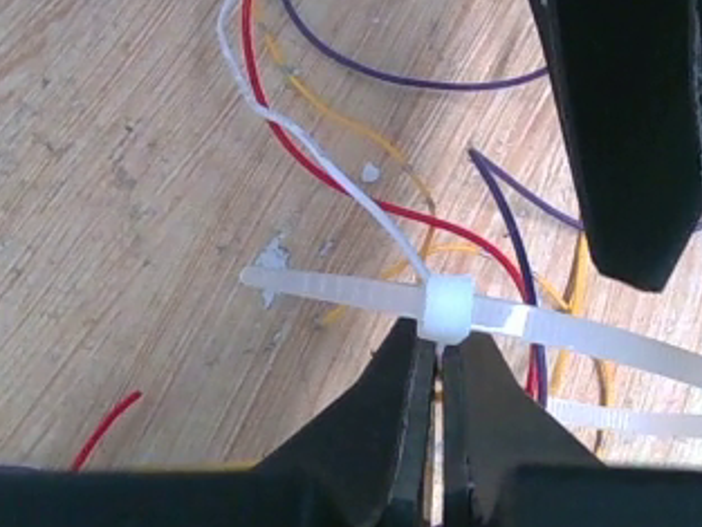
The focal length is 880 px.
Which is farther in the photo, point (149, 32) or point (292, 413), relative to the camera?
point (149, 32)

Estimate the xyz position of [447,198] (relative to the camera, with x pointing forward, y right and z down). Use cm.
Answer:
(22.5, 2.5, -1.7)

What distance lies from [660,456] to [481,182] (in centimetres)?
8.1

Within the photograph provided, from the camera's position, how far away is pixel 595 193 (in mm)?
130

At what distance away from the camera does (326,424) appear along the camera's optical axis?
95 mm

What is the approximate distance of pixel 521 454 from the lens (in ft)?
0.279

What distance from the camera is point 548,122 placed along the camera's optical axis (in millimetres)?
232

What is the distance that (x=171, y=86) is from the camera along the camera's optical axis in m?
0.234

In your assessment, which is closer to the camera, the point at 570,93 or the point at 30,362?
the point at 570,93

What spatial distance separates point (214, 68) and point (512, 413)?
0.164 meters

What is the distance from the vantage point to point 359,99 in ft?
0.765

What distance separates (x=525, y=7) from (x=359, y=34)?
4.8cm

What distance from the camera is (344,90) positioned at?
0.234 m

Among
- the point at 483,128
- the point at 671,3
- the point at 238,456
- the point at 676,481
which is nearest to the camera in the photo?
the point at 676,481

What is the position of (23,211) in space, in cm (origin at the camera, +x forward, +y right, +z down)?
(22.3, -8.0, -1.3)

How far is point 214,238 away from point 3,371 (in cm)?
5.7

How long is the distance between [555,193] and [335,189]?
57 millimetres

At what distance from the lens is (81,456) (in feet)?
0.676

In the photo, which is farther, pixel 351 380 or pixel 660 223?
pixel 351 380

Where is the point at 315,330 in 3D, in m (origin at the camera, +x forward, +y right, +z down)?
(0.215, -0.008, 0.016)

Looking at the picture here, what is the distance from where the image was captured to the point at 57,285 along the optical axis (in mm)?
218

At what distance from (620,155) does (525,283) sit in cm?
9.2

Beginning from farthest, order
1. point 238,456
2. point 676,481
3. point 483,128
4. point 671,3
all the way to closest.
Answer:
point 483,128 > point 238,456 > point 671,3 > point 676,481
